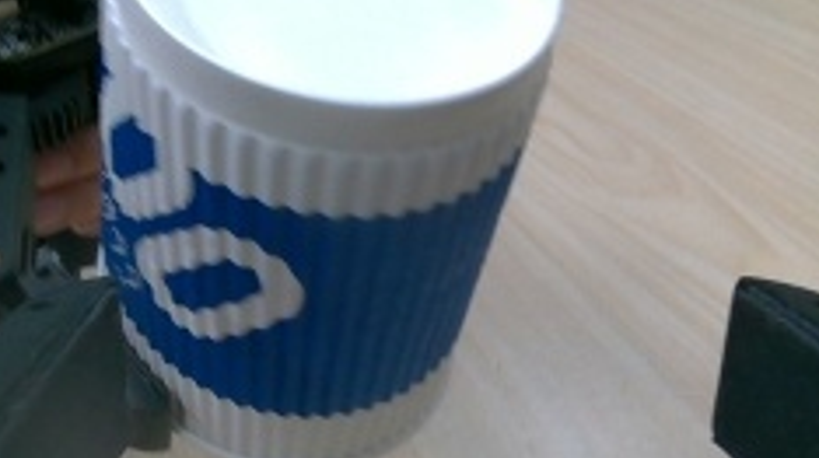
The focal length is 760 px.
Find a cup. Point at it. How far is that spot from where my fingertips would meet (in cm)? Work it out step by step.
Where the fingertips would meet: pixel (412, 312), depth ≈ 11.2 cm
Cup: pixel (313, 201), depth ≈ 9.7 cm
Ahead = object depth - fingertip depth = 9.7 - 11.2 = -1.5 cm
Right of the fingertips ≈ -1.4 cm
Down from the fingertips ≈ -1.5 cm
Straight-line distance = √(ahead² + right² + down²) = √((-1.5)² + (-1.4)² + (-1.5)²) = 2.5 cm
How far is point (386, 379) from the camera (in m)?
0.127
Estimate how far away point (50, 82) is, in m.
0.182
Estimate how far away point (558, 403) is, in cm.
25.0
